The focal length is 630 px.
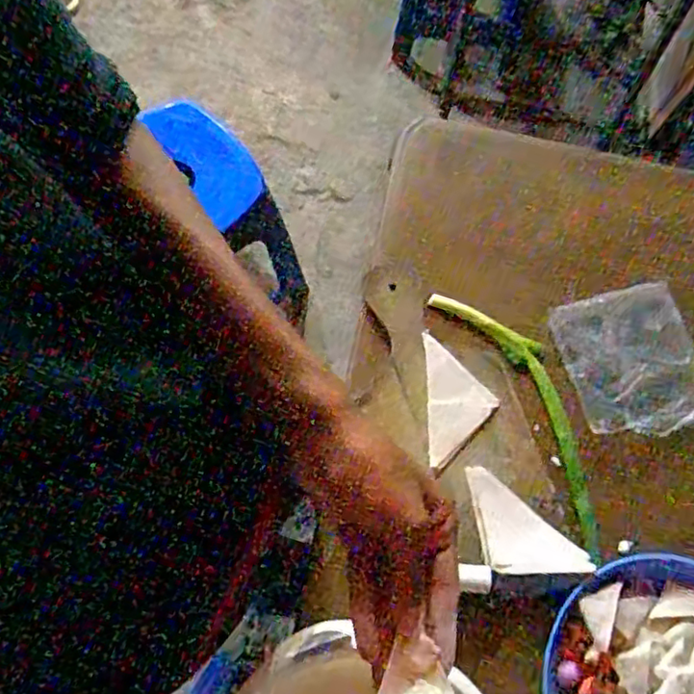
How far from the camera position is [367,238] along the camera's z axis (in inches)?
58.08

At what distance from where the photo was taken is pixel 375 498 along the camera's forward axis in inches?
13.23

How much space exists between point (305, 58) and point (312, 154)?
31.3 cm

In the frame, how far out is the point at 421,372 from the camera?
0.645 metres

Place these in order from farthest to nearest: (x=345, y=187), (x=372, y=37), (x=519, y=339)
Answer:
(x=372, y=37) > (x=345, y=187) > (x=519, y=339)

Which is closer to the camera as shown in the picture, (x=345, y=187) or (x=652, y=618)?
(x=652, y=618)

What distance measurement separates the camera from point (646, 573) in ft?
1.893

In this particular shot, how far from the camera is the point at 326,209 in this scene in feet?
4.893

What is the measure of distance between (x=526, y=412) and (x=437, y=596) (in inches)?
13.41

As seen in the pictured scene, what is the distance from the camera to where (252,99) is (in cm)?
159.4

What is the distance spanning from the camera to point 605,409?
641 mm

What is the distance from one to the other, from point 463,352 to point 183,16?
4.756ft

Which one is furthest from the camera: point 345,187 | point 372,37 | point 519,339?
point 372,37

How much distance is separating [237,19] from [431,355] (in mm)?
1463

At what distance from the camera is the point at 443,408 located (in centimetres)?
63.0

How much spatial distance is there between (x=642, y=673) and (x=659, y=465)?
19.3 centimetres

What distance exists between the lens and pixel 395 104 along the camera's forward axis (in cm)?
150.6

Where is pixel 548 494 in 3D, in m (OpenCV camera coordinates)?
(0.196, 0.144, 0.615)

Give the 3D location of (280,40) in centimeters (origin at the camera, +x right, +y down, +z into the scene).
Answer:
(-17.7, -81.7, 169.4)

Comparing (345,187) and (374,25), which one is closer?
(345,187)

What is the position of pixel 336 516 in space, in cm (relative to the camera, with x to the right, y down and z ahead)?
(-0.6, 9.1, 34.0)

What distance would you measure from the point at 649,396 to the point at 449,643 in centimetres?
41.5
